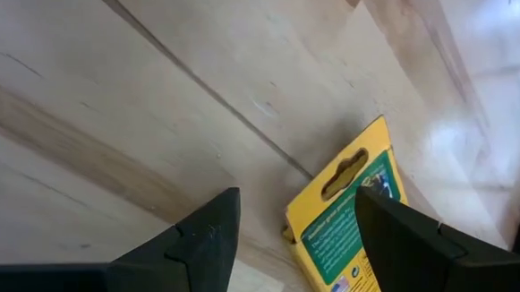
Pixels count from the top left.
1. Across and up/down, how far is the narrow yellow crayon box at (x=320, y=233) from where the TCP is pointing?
10 millimeters right and 27 millimeters down, roughly.
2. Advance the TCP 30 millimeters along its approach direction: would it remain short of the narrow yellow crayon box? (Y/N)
N
